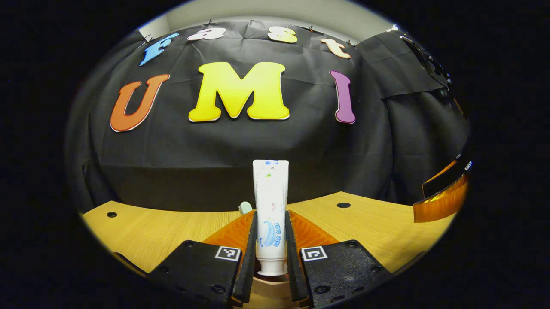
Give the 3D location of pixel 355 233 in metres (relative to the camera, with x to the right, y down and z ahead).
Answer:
(0.179, 0.184, 0.220)

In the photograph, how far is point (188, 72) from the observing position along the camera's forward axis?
13.51 inches

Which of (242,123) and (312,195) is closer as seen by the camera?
(242,123)

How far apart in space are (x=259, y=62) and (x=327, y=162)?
523mm

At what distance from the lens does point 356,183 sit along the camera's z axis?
0.564 metres

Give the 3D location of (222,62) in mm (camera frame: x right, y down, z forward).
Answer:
(-197, -422, 372)

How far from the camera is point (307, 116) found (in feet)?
1.562

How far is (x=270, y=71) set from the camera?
1.413 feet

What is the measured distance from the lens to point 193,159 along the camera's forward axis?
33.9cm

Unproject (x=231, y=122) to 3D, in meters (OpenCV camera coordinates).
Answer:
(-0.130, -0.127, 0.388)

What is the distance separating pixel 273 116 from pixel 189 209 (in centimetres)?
42.5

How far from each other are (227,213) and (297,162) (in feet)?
0.947

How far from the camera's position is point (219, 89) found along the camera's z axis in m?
0.374

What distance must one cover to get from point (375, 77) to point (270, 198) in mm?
980

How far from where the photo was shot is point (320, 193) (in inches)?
19.50

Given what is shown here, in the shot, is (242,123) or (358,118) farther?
(358,118)

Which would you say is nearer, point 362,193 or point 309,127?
point 309,127

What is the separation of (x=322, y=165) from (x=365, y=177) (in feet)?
0.991

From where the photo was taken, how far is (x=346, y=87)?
52.0 centimetres

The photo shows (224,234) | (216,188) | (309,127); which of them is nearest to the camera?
(224,234)

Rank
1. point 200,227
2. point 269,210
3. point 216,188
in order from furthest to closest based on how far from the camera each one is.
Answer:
point 216,188 > point 200,227 > point 269,210

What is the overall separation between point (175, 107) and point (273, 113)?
330mm

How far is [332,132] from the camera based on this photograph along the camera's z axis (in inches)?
20.07
